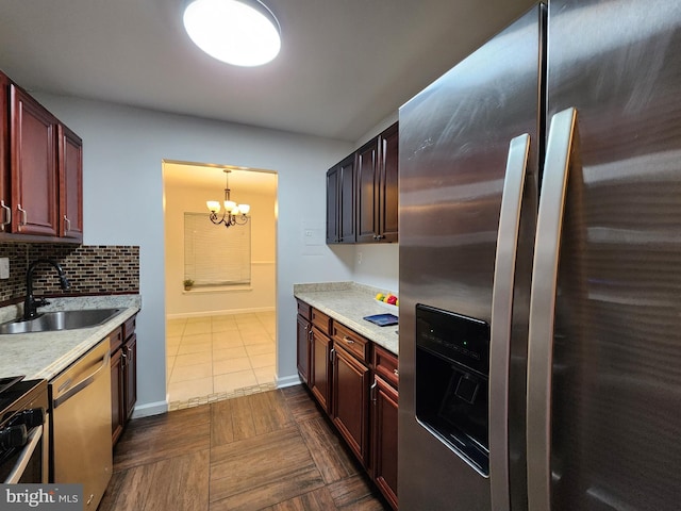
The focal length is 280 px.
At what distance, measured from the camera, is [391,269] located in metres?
2.47

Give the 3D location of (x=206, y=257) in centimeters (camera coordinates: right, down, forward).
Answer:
(-258, 3, 538)

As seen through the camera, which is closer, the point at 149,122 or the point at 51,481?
the point at 51,481

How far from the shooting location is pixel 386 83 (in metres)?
1.92

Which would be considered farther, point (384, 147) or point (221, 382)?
point (221, 382)

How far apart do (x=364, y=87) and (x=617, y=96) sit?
5.87ft

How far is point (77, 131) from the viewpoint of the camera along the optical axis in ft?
6.92

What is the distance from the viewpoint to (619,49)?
46cm

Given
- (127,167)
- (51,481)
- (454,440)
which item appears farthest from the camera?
(127,167)

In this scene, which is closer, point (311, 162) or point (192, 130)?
point (192, 130)

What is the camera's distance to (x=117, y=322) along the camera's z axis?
1747mm

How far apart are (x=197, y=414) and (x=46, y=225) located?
171 cm

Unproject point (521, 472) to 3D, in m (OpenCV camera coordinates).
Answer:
(0.39, 0.46, 0.59)

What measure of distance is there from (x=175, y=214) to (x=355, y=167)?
4217 mm

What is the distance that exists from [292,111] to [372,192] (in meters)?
1.00

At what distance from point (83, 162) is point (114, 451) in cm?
209

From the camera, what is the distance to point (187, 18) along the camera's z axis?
130 cm

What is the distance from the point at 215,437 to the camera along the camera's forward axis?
201 cm

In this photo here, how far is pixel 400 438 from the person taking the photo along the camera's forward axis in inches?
40.8

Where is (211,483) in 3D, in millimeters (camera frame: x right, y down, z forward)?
(-745, 1316, 1604)

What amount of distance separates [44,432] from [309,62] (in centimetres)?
210

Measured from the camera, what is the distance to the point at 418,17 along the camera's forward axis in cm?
136

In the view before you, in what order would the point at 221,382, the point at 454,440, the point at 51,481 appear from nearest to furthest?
the point at 454,440
the point at 51,481
the point at 221,382
